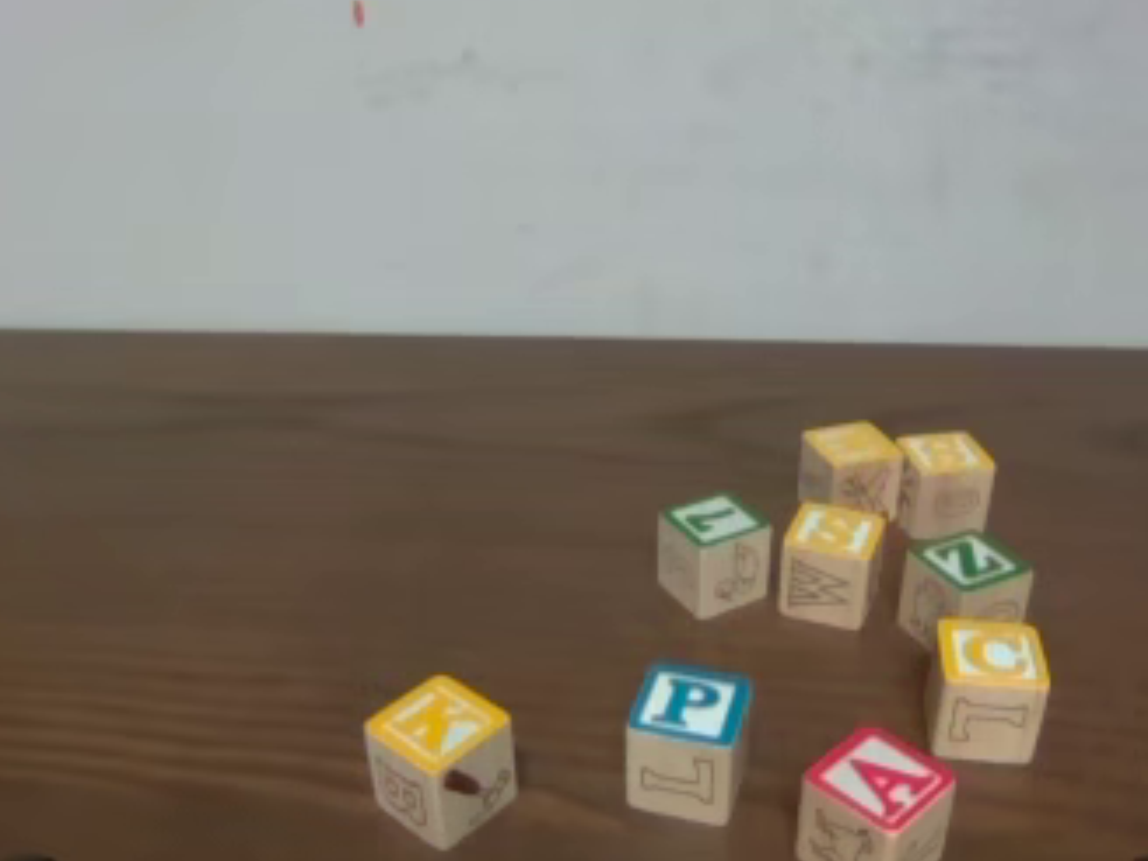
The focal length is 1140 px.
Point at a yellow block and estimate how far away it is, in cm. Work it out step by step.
Location: (439, 722)
Opposite edges: (399, 750), (478, 693)
Apparent size = √((478 − 399)² + (750 − 693)²) = 97 px
Physical size ≈ 2.8 cm
Depth = focal length × physical size / apparent size = 1140 × 2.8 / 97 = 32.9 cm
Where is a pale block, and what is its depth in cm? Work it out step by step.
Location: (719, 537)
Opposite edges: (715, 498), (715, 614)
Apparent size = 614 − 498 = 116 px
Physical size ≈ 4.1 cm
Depth = focal length × physical size / apparent size = 1140 × 4.1 / 116 = 40.3 cm
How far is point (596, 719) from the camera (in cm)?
35.8
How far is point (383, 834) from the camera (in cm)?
32.1
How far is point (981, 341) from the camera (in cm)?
60.0
